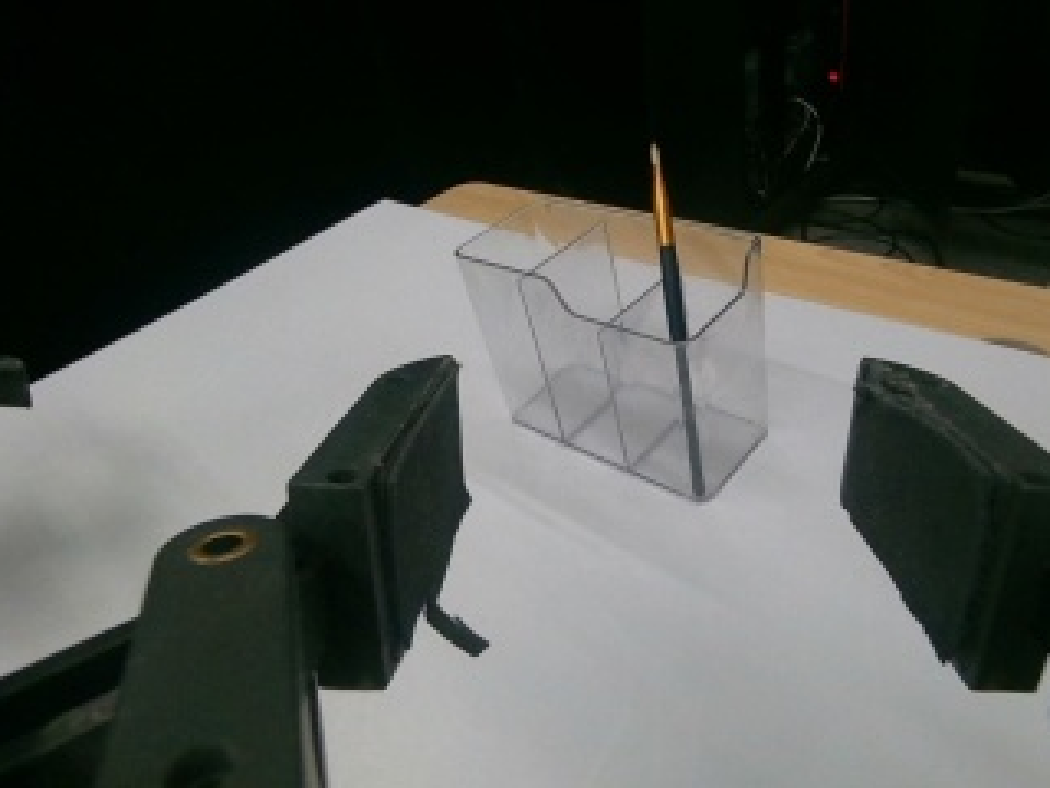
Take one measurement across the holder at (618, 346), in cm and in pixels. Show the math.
Physical span ≈ 15.1 cm
Opposite edges: (573, 204), (719, 490)
Apparent span = √((719 - 573)² + (490 - 204)²) = 321 px
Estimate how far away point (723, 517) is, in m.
0.308
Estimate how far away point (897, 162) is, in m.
1.767
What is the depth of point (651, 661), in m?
0.262
